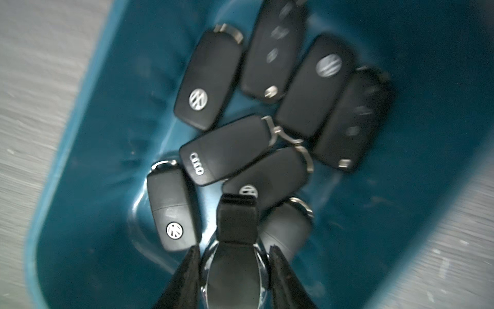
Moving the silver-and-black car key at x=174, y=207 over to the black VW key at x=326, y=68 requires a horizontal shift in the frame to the right.
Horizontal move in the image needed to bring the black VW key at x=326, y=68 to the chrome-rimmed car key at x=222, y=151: left.
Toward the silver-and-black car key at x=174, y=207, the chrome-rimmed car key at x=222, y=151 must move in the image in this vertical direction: down.
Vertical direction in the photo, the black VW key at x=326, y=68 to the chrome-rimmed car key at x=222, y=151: down.
